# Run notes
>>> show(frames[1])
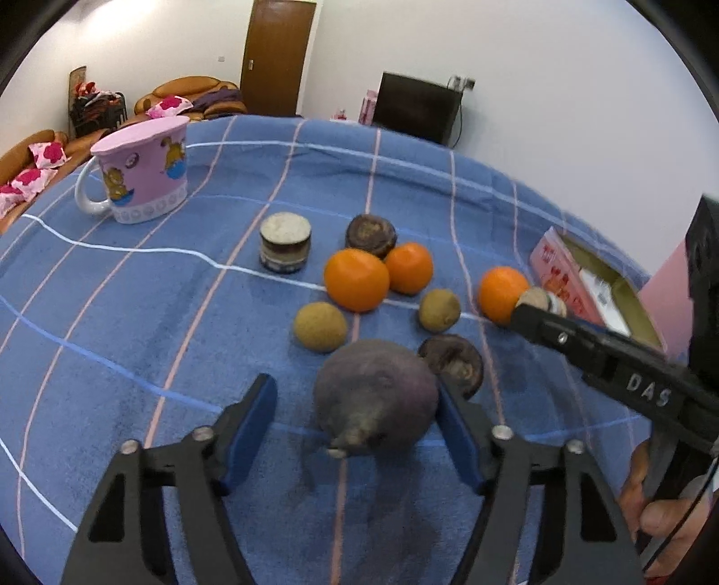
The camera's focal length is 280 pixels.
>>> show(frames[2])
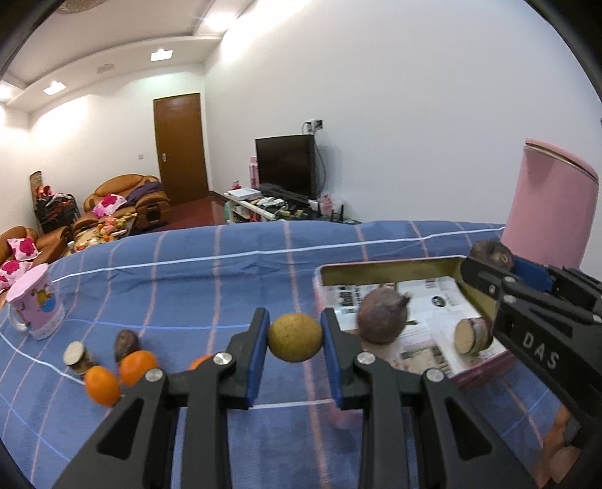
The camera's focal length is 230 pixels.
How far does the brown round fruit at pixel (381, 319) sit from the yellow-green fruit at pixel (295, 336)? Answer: About 10.2 centimetres.
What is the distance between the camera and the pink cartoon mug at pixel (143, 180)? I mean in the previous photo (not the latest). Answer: About 16.5 centimetres.
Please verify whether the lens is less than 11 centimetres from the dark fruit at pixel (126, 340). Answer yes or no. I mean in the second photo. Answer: No.
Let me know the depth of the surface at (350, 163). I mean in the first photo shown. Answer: About 26.2 centimetres.
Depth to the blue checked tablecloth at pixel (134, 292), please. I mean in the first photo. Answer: About 13.5 centimetres.
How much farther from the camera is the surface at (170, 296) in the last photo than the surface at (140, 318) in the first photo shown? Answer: 12.6 centimetres.
